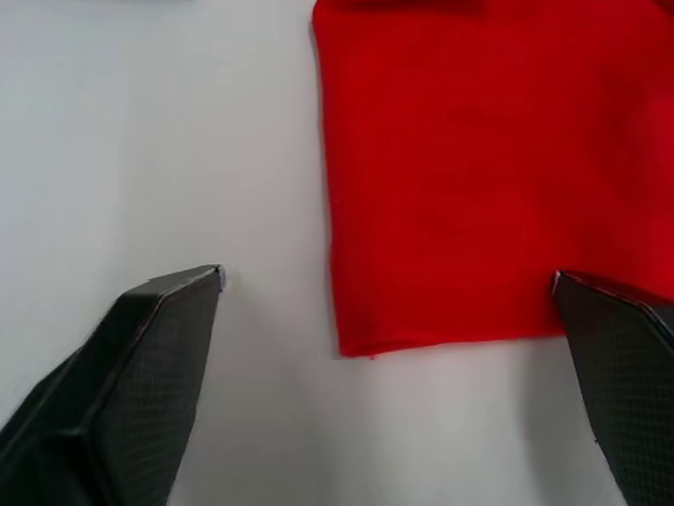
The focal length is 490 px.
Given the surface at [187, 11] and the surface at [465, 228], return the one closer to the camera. surface at [465, 228]
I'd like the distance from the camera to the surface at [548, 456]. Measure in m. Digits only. 0.087
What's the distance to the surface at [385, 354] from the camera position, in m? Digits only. 0.096
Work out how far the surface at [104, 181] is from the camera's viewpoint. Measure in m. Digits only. 0.114
